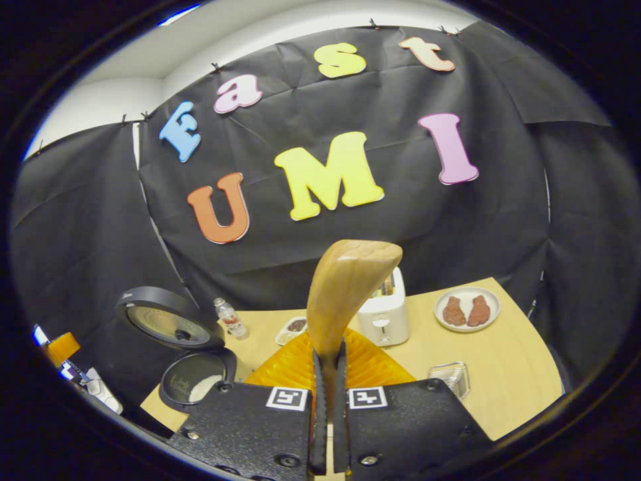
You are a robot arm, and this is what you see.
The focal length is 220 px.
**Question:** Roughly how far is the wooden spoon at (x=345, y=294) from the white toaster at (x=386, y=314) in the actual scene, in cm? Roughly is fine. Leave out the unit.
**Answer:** 42

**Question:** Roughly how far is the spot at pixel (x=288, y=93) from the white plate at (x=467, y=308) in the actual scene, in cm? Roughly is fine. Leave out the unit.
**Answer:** 108

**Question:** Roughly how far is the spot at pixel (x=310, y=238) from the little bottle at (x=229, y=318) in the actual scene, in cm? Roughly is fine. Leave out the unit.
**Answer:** 45

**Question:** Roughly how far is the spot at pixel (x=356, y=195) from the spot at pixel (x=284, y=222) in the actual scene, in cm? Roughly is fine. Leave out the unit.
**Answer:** 30

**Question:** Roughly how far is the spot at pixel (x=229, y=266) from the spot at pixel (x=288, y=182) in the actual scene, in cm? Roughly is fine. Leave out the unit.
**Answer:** 49

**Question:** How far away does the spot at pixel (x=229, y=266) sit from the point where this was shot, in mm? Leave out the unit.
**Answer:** 889

